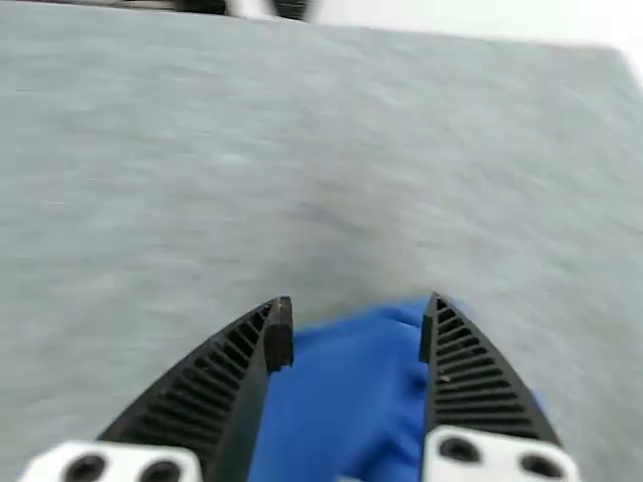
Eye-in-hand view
What's the straight distance from the point at <241, 46> over to the point at <459, 116>? Use centimetres. Leave out the unit.
15.7
I'd like the distance from the camera to the point at <551, 456>. Use centimetres. Leave out the unit.
7.2
The point at <63, 358> from the point at <251, 132>, distance? Use centimetres. Leave out the unit.
15.3
depth of the point at <251, 132>
Use centimetres. Leave out the unit.
26.9
Along the viewing direction, how far away is the point at <63, 358>? Use centimetres. Leave out the unit.
20.2
